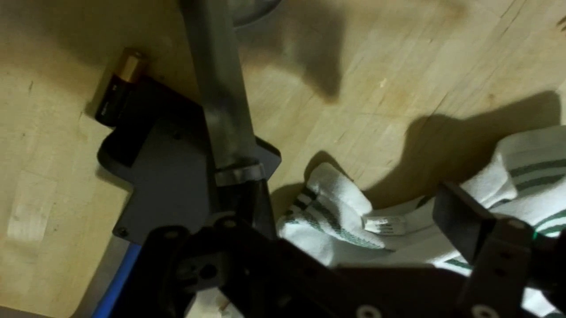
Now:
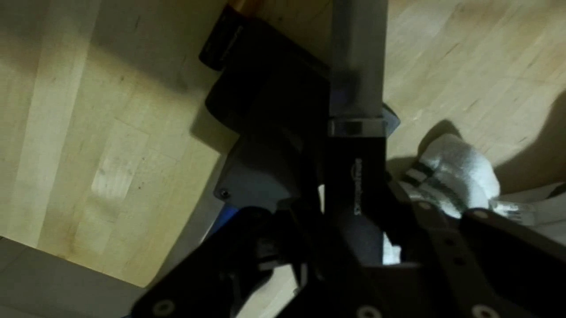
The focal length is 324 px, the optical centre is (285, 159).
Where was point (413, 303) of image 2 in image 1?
on the gripper
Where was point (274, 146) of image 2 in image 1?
[161, 189]
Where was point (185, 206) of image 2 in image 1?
[102, 243]
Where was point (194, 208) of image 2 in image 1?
[111, 244]
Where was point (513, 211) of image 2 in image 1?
[384, 224]
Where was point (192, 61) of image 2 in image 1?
[89, 116]
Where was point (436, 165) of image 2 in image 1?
[317, 190]
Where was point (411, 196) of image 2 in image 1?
[295, 221]
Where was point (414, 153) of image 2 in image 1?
[302, 180]
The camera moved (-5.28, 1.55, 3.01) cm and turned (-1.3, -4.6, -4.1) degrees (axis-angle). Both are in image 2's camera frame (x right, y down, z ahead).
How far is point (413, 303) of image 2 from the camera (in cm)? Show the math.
In image 1: it moves with the camera, so can't triangulate
Estimated depth ≈ 8.3 cm
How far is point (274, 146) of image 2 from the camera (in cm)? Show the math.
In image 1: (161, 189)
Lens distortion: small
With the camera's turn undone = (161, 189) rotated by (1.3, 4.6, 4.1) degrees = (189, 173)
Shift in x = 189 - 274 = -85 px
Pixels from centre = 189 - 285 = -96 px
Depth = (focal length * move right - pixels from centre * move ahead) / shift = (324 * (-5.28) - (-96) * 3.01) / (-85) = (-1710.72 - (-288.96)) / (-85) = -1421.76 / (-85) = 16.7 cm
